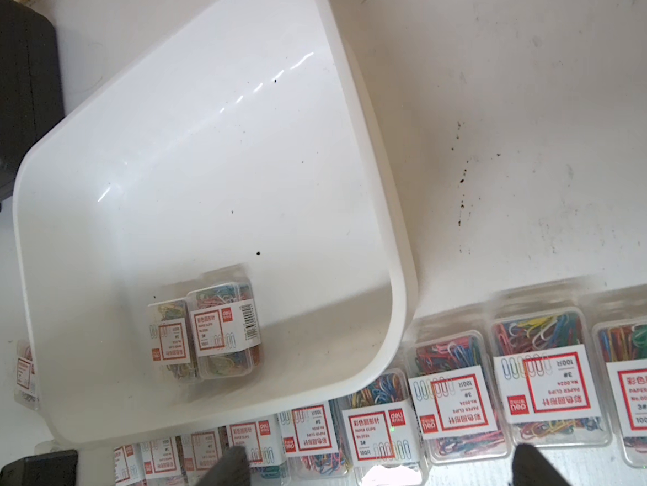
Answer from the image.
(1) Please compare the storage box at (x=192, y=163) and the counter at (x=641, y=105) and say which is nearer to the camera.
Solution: counter
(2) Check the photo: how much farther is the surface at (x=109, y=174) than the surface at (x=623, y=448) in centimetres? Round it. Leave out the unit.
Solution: 25
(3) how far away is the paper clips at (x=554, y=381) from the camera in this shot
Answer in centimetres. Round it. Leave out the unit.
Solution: 18
